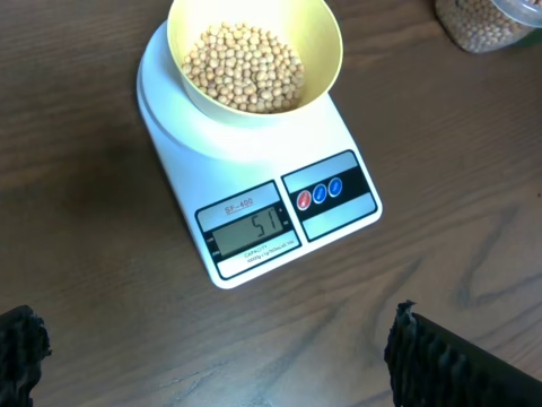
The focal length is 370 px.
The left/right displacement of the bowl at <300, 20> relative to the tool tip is 0.061 m to the right.
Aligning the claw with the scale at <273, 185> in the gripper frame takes 0.041 m to the right and 0.039 m down.
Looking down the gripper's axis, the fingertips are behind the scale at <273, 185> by 0.187 m.
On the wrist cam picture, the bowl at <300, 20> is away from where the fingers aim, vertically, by 0.075 m up.
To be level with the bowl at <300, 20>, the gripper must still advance 0.235 m.
